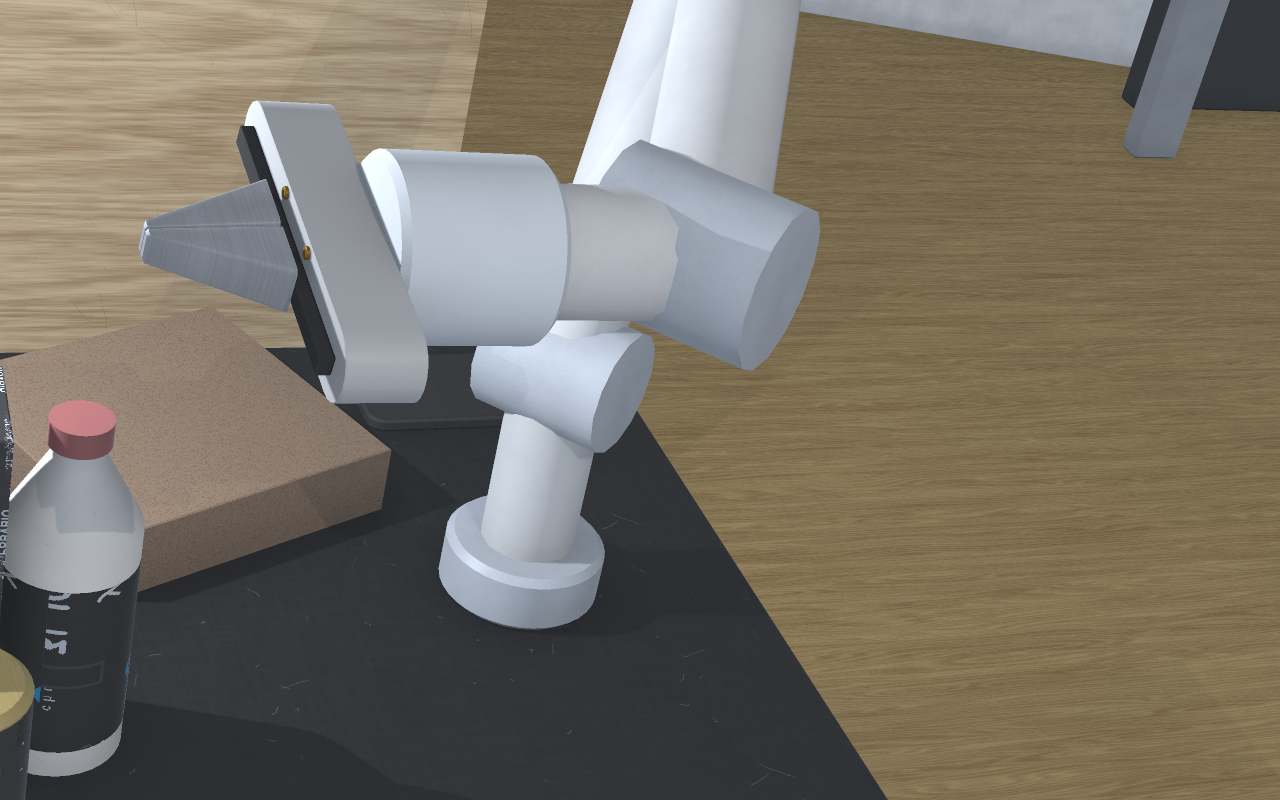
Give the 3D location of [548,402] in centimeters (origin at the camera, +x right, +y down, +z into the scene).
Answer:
(-4.8, 0.1, 125.7)

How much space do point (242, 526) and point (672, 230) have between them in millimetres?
486

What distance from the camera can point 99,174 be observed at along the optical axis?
70.27 inches

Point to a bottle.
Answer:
(73, 590)

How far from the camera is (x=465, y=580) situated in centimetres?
131.9

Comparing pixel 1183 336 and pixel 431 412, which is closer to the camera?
pixel 431 412

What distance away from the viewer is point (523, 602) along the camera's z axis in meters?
1.312

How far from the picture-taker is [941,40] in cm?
395.0

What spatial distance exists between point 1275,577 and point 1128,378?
42.5cm

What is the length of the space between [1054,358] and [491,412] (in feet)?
5.516

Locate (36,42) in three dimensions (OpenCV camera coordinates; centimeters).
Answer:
(-43.4, -25.7, 171.0)

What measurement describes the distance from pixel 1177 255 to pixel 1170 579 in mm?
870

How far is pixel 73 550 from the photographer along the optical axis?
3.559ft

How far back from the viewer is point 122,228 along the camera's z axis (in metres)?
1.817

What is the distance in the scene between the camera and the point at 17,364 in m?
1.372

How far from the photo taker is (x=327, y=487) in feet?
4.436

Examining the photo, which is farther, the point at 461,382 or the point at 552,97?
the point at 552,97

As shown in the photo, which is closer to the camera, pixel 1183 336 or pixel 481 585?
pixel 481 585
